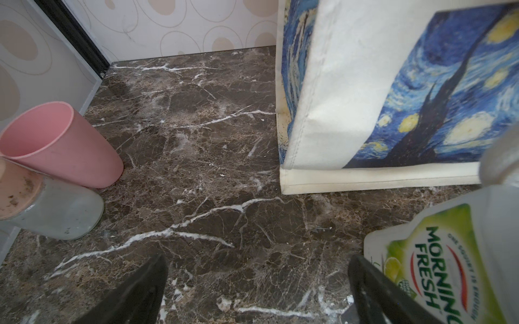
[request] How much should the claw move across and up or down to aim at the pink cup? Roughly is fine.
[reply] Left 22 cm, up 0 cm.
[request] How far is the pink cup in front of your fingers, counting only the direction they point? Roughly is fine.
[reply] 12 cm.
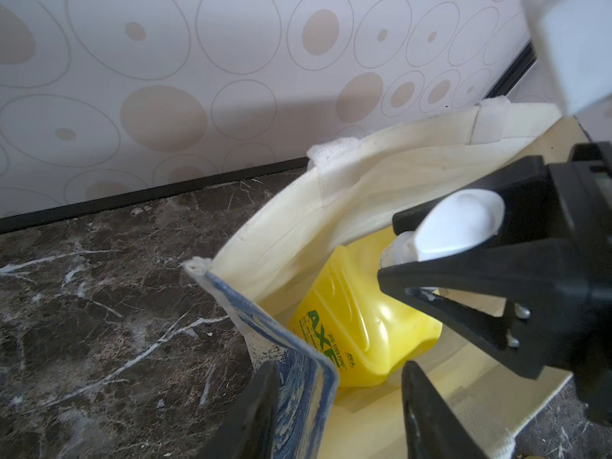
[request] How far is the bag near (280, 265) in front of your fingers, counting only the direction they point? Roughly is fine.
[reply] 8 cm.
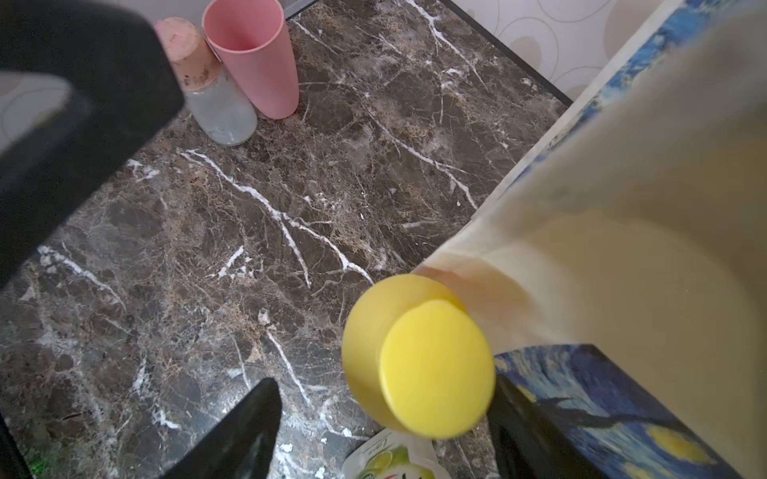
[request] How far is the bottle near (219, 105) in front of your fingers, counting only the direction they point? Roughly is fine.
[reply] 25 cm.
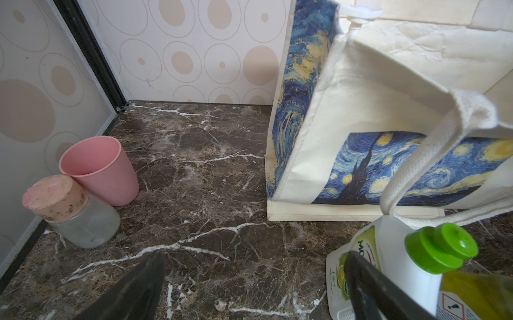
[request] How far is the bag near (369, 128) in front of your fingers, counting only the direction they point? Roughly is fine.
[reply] 12 cm.
